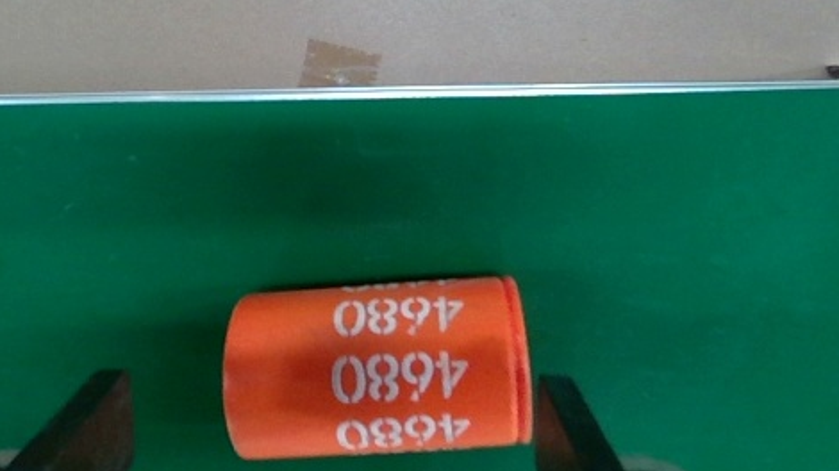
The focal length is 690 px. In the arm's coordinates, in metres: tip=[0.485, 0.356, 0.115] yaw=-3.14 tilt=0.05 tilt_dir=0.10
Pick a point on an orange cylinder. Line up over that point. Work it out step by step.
Orange cylinder: at (395, 366)
Spot straight below the gripper: (348, 360)
Error right in the picture ≈ 0.012 m
Error up in the picture ≈ -0.001 m
Picture right, in the arm's axes = (cos(yaw), sin(yaw)) = (cos(-3.14), sin(-3.14)) = (-1.000, -0.002)
Picture up, in the arm's axes = (-sin(yaw), cos(yaw)) = (0.002, -1.000)
Move = error right * picture right + error up * picture up = 0.012 * (-1.000, -0.002) + (-0.001) * (0.002, -1.000) = (-0.012, 0.001) m
Goal = tip + move = (0.485, 0.356) + (-0.012, 0.001) = (0.473, 0.357) m
Length of the move = sqrt((-0.012)^2 + 0.001^2) = 0.012 m
Lined up before moving (within 0.02 m)? 0.012 < 0.02, so yes
